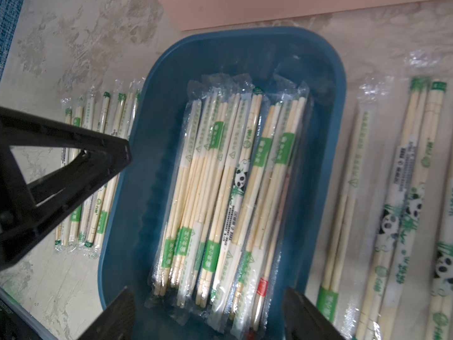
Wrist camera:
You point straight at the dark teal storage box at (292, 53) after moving 6 cm right and 10 cm up.
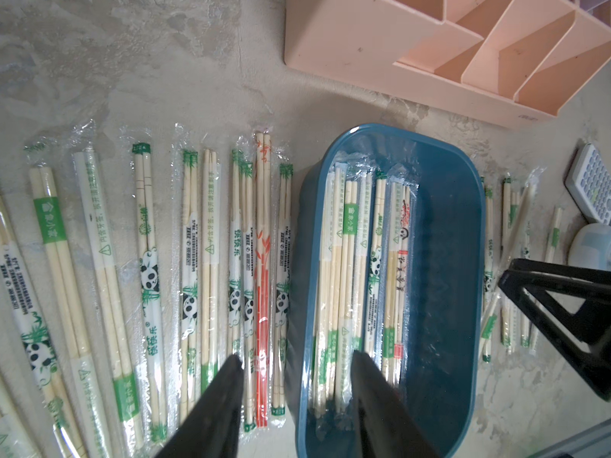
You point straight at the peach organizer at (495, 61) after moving 21 cm right and 11 cm up.
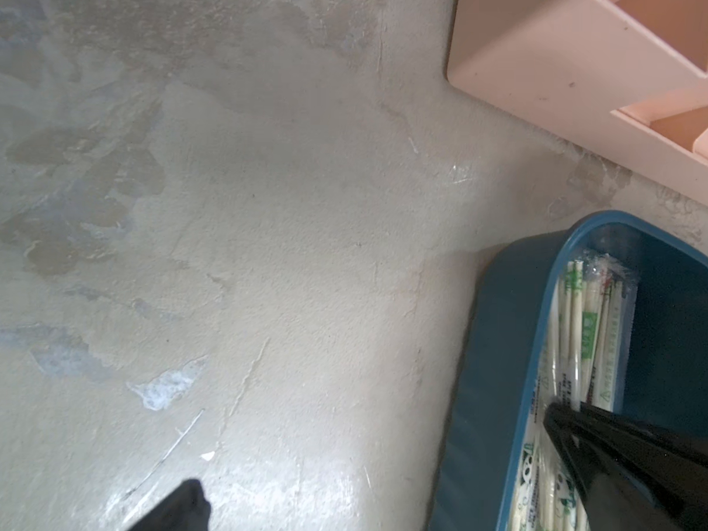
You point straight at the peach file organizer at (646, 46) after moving 10 cm right and 10 cm up.
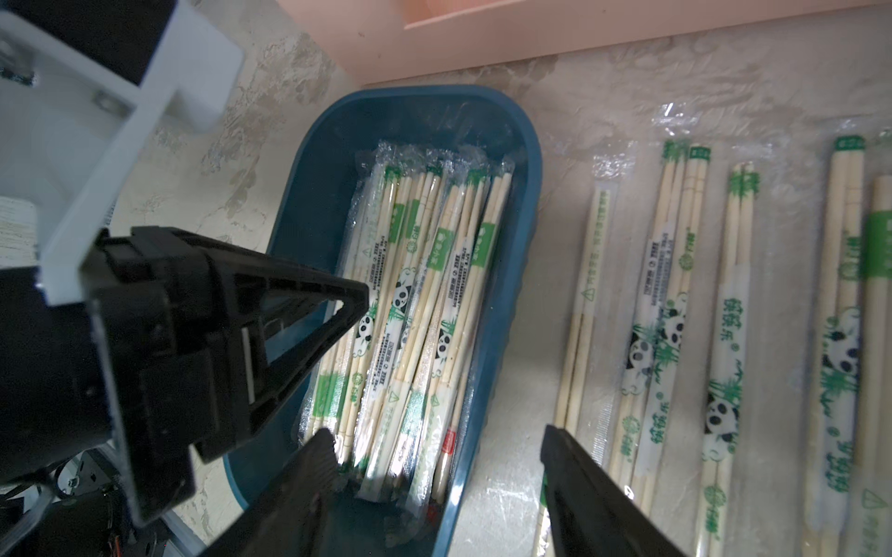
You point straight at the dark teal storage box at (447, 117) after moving 0 cm right and 8 cm up.
